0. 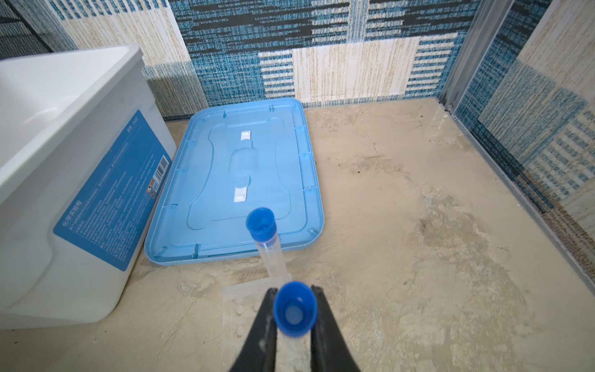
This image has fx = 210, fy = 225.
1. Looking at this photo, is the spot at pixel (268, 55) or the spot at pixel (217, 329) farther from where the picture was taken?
spot at pixel (268, 55)
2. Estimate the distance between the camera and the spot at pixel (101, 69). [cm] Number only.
31.0
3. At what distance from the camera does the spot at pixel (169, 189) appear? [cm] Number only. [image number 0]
34.5
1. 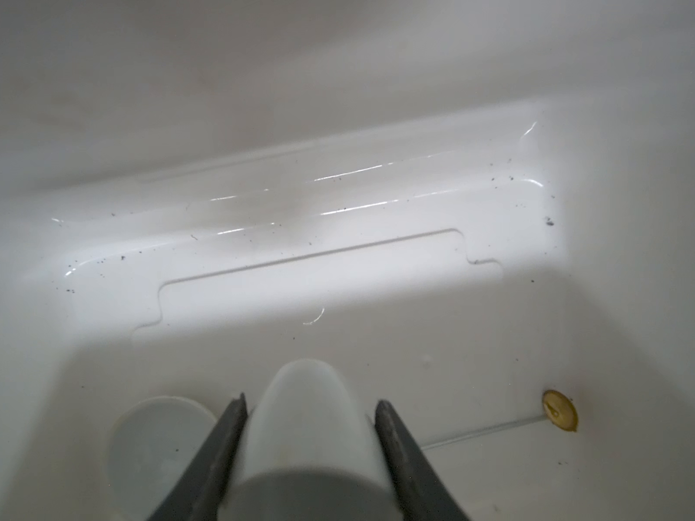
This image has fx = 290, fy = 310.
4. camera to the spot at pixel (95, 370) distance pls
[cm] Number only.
15.0
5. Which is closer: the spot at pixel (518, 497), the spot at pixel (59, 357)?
spot at pixel (59, 357)
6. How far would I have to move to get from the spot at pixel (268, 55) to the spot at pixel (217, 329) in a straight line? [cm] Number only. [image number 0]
44.8
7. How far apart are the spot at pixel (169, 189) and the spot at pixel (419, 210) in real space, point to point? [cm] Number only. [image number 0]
38.8
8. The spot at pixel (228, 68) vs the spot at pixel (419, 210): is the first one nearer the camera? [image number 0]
No.
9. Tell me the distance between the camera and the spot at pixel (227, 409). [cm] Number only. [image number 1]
8.4
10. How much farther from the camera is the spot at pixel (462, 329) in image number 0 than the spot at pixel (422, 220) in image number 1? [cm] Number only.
4.7
